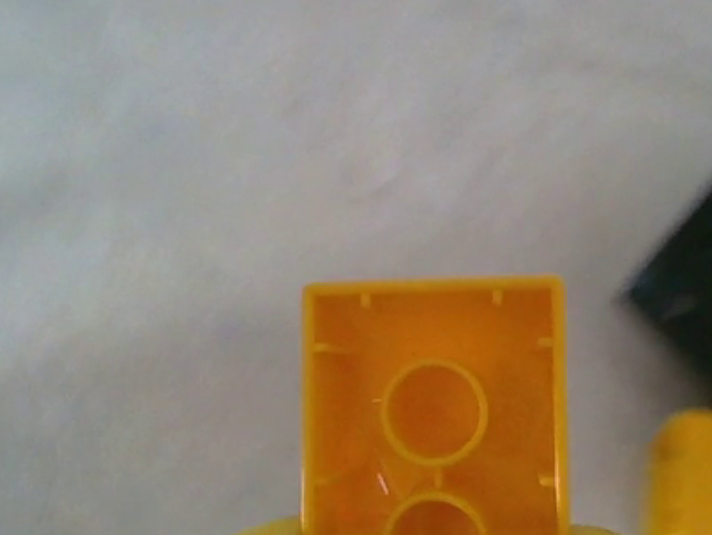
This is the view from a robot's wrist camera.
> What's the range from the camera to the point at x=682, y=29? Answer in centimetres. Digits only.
26
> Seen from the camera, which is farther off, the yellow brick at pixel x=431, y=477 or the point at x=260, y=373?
point at x=260, y=373
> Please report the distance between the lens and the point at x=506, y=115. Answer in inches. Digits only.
10
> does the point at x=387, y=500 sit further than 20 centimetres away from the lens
No
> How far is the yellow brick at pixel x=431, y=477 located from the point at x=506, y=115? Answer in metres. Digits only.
0.20
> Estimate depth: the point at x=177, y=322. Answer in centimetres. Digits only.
24
